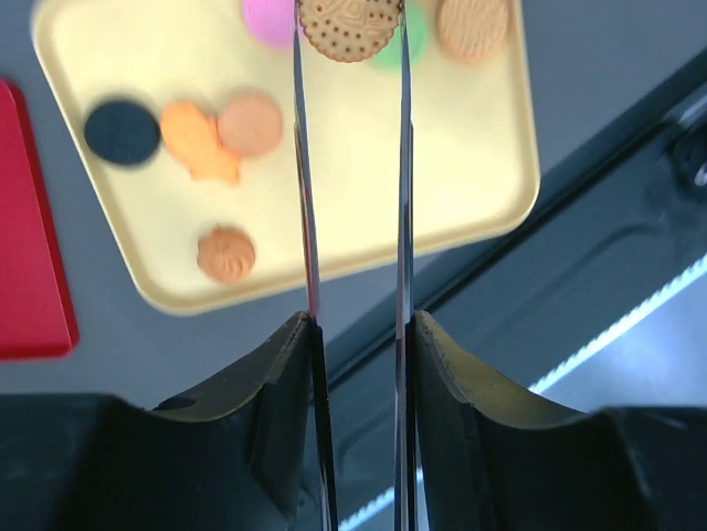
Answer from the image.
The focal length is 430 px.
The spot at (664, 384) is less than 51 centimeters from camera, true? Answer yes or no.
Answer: yes
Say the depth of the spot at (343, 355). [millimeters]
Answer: 368 millimeters, roughly.
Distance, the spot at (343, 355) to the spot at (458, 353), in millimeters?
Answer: Looks like 273 millimeters.
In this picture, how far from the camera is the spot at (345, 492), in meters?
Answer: Its depth is about 0.394 meters.
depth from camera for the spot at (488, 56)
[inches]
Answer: Maybe 11.6 inches.
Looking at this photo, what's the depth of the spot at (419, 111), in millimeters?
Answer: That's 307 millimeters.
